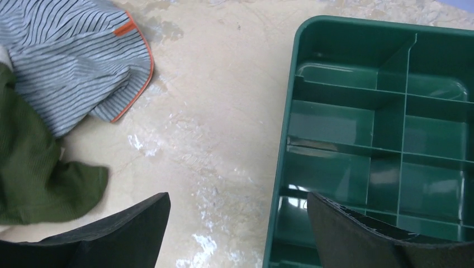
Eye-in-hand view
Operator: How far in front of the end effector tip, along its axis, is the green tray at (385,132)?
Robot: about 11.9 cm
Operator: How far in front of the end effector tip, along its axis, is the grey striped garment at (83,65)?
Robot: about 21.4 cm
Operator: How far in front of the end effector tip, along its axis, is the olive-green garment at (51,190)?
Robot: about 8.0 cm
